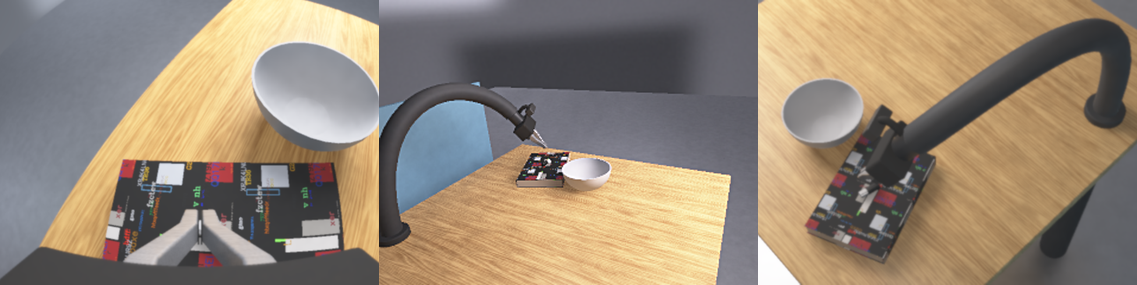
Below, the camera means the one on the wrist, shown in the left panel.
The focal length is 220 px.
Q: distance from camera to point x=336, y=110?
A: 10 in.
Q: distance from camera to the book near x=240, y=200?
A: 8 in.
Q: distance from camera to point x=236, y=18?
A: 17 in.
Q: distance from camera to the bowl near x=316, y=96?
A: 11 in.
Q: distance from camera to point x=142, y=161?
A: 10 in.
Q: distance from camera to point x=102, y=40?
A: 75 in.
